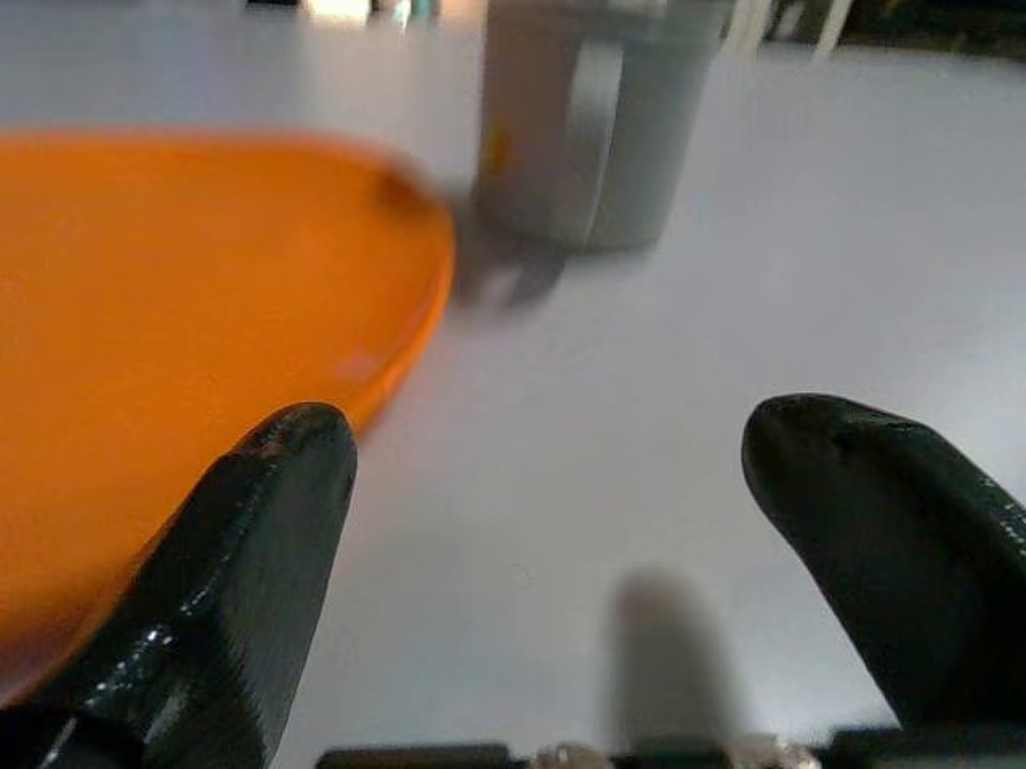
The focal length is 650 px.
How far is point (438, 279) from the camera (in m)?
0.19
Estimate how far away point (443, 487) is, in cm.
13.6
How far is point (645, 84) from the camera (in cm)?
19.4
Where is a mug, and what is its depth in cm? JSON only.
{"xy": [593, 114], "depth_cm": 19.8}
